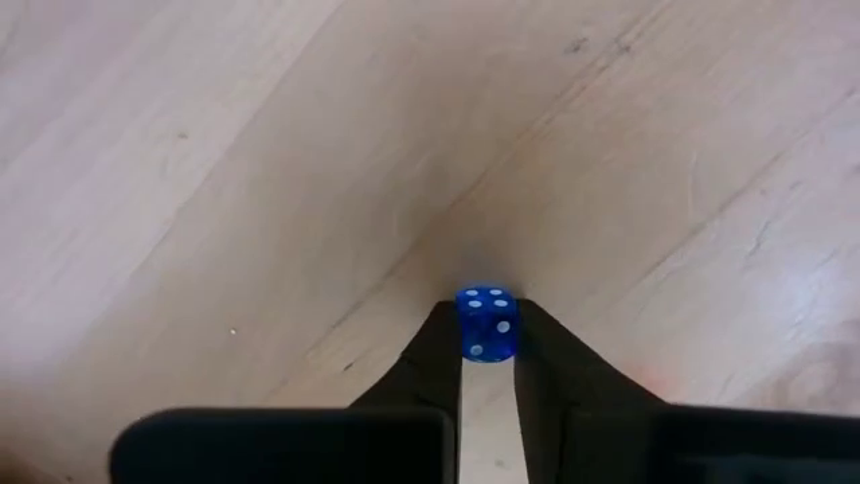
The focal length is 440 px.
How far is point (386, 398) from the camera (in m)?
0.061
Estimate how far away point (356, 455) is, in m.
0.037
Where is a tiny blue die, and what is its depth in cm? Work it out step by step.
Position in the image: (485, 326)
Opposite edges: (486, 285), (486, 362)
Span in pixels = 362 − 285 = 77 px
True span ≈ 1.9 cm
Distance = focal length × true span / span in pixels = 440 × 1.9 / 77 = 10.9 cm
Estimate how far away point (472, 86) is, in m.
0.094
